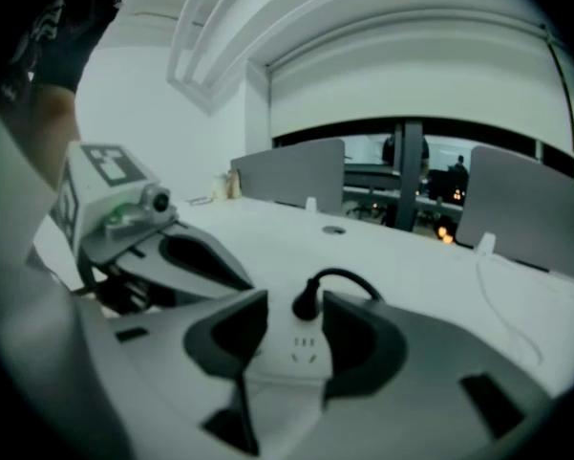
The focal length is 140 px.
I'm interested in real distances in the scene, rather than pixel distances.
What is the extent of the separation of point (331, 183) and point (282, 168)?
9.61 inches

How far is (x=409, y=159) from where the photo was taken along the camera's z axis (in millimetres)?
458

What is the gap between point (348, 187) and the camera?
77.5 cm

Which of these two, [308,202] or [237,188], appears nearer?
[308,202]

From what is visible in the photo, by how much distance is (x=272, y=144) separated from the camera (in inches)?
39.68

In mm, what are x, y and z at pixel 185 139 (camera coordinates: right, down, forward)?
(-1068, -932, 1164)

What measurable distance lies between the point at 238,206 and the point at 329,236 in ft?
1.640

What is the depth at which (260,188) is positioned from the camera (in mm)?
737

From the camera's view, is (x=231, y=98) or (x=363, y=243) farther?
(x=231, y=98)

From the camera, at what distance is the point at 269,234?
1.219ft

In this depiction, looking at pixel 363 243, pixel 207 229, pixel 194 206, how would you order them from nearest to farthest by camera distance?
pixel 363 243
pixel 207 229
pixel 194 206

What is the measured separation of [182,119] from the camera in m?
1.070

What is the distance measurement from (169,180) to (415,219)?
1.984 meters

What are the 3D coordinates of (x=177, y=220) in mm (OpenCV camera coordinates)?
(-122, -9, 138)

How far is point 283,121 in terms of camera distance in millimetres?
839

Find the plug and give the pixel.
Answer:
(306, 309)

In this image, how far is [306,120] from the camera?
72.0 centimetres

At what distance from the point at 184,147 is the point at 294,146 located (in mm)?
1405
